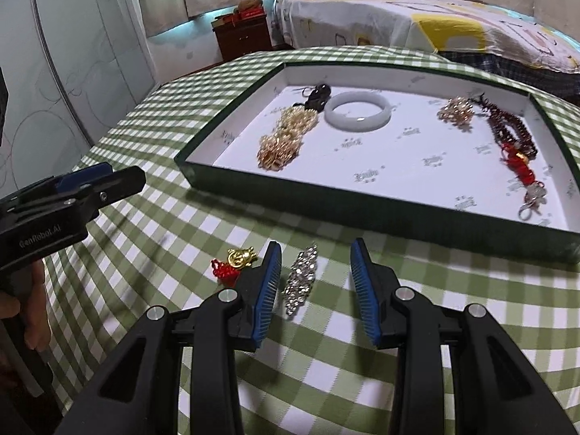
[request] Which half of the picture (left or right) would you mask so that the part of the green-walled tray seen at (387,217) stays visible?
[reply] Left
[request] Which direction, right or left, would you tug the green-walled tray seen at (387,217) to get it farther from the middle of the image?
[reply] Right
